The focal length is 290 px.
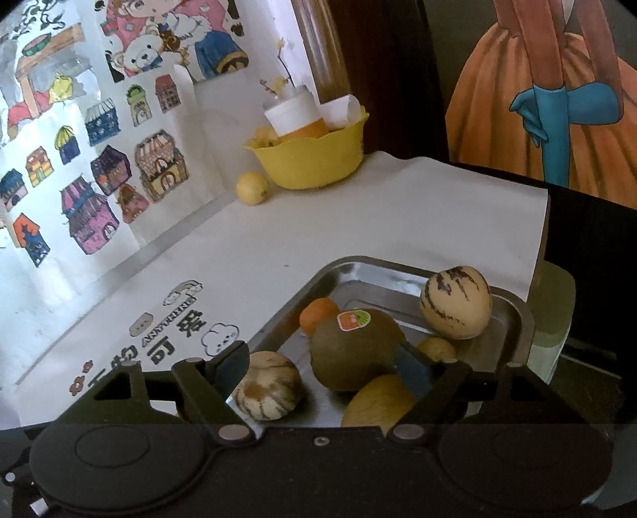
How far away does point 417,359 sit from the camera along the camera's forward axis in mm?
105

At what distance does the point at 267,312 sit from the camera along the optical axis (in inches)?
11.38

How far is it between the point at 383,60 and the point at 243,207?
1.423 feet

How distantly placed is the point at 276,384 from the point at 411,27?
709mm

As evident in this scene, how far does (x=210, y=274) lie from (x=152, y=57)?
36.4 cm

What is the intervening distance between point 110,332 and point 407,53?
775 millimetres

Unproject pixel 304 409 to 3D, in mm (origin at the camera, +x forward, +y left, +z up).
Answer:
(201, 12, -98)

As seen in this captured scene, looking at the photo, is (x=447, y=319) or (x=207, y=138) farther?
(x=207, y=138)

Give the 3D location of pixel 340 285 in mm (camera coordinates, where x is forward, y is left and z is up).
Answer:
(290, -19, -10)

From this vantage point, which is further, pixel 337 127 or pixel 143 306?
pixel 337 127

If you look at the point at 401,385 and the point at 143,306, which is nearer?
the point at 401,385

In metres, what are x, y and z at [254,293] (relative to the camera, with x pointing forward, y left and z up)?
(0.317, 0.073, -0.020)

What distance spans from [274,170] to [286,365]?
341mm

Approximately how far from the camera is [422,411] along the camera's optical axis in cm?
6.3

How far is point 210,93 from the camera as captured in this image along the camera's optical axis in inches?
16.35

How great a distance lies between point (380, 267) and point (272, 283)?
11.8cm

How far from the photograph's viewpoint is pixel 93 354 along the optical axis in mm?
295

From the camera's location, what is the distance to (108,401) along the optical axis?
5.4 centimetres

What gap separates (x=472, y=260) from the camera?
0.895ft

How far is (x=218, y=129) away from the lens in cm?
45.4

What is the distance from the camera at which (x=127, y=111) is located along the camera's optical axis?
32.4 centimetres

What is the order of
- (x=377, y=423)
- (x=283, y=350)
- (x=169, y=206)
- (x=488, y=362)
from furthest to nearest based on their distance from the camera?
(x=169, y=206)
(x=283, y=350)
(x=488, y=362)
(x=377, y=423)

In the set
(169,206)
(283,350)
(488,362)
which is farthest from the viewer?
(169,206)
